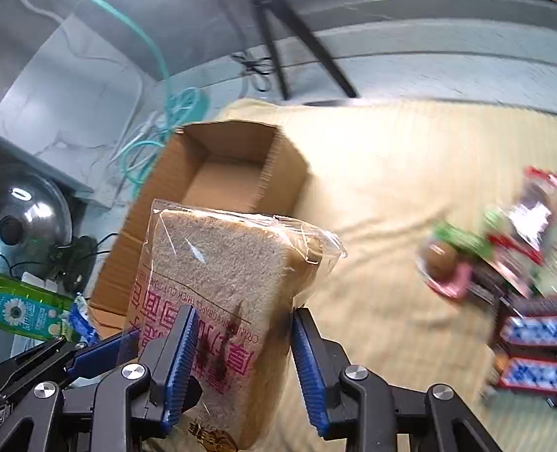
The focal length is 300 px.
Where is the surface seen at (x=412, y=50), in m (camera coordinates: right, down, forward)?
(0.188, -0.236, 0.328)

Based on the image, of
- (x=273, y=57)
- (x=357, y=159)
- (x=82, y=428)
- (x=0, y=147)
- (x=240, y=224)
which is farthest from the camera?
(x=0, y=147)

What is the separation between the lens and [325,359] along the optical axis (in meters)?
0.085

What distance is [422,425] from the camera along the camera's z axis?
6.3cm

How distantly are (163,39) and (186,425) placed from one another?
1.952 ft

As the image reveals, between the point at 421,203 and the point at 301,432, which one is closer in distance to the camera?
the point at 301,432

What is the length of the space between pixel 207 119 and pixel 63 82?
1.004 feet

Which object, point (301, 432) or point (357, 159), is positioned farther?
point (357, 159)

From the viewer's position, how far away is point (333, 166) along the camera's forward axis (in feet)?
0.926

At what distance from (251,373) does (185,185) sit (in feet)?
0.970

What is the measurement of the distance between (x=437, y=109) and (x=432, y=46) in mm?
139

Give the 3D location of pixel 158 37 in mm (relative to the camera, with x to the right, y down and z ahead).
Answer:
(-215, -365, 457)

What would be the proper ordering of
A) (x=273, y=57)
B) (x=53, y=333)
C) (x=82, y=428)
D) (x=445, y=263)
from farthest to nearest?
(x=53, y=333) > (x=273, y=57) > (x=445, y=263) > (x=82, y=428)

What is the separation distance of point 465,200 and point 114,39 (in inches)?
26.09

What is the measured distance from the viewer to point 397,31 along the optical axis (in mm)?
311

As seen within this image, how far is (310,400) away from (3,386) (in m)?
0.170

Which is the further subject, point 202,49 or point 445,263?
point 202,49

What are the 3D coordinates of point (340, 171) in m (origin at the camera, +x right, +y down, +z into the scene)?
(0.059, -0.052, 0.277)

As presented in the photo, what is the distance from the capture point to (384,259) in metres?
0.223

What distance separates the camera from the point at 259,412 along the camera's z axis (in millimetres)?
113

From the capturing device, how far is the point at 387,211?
0.237 m

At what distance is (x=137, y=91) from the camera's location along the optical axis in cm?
56.4

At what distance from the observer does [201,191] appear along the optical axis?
35.3 cm
